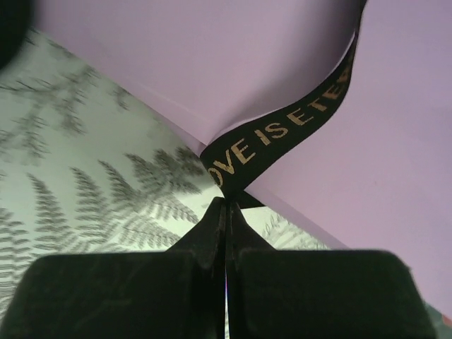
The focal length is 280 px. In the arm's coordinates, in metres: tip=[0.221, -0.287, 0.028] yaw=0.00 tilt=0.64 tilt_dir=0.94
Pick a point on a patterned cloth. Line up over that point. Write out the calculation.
Patterned cloth: at (99, 179)
Spot straight below the gripper: (212, 190)
Error right in the picture ≈ -0.060 m
Error up in the picture ≈ 0.017 m
Picture right, in the arm's axes = (cos(yaw), sin(yaw)) = (cos(0.00), sin(0.00)) = (1.000, 0.000)
Picture up, in the arm's axes = (-sin(yaw), cos(yaw)) = (0.000, 1.000)
Move = error right * picture right + error up * picture up = -0.060 * (1.000, 0.000) + 0.017 * (0.000, 1.000) = (-0.060, 0.017) m
Goal = tip + move = (0.221, -0.287) + (-0.060, 0.017) = (0.161, -0.270) m
Length of the move = sqrt((-0.060)^2 + 0.017^2) = 0.062 m
Already lined up (within 0.02 m)? 0.062 >= 0.02, so no
